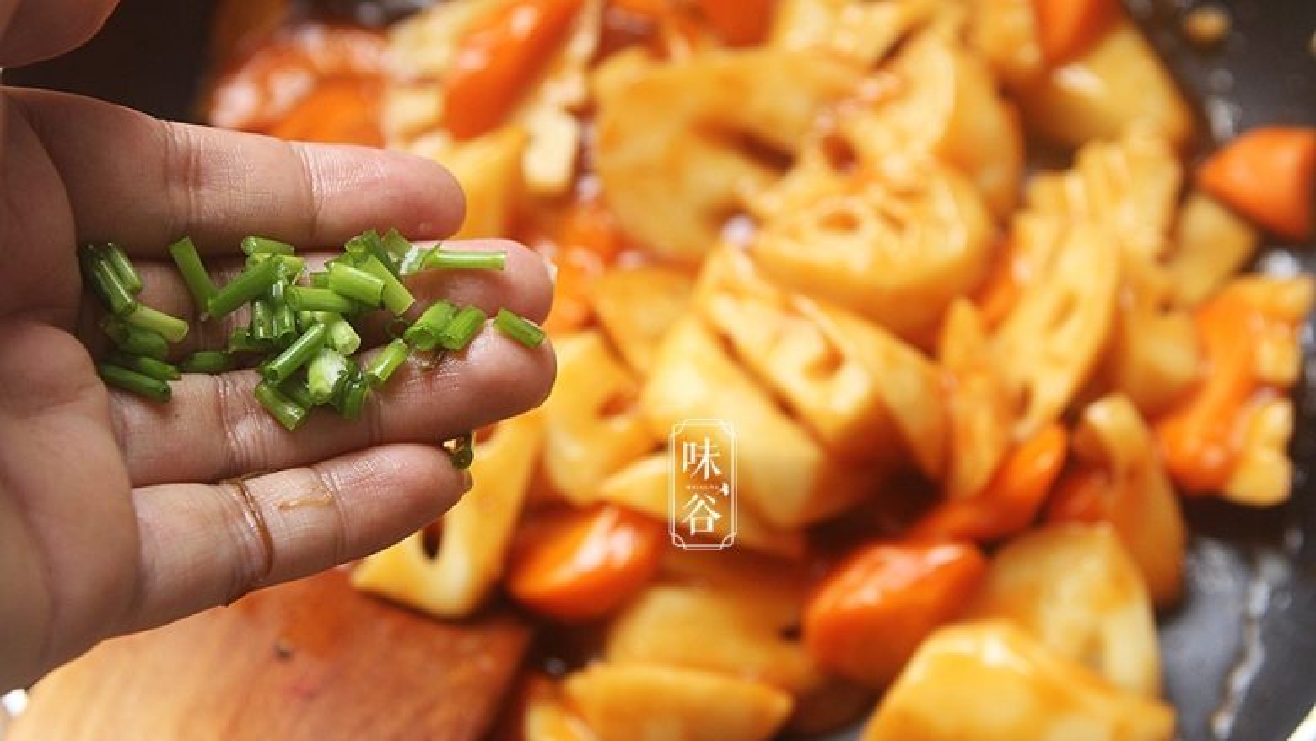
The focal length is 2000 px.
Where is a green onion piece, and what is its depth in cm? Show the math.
Position in the image: (466, 260)
Opposite edges: (426, 260), (506, 260)
Apparent span = 506 - 426 = 80 px
Physical span ≈ 1.3 cm
Depth = focal length * physical span / apparent span = 2000 * 1.3 / 80 = 32.5 cm
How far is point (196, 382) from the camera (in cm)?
31.6
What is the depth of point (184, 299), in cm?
32.2
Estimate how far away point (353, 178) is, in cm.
33.0
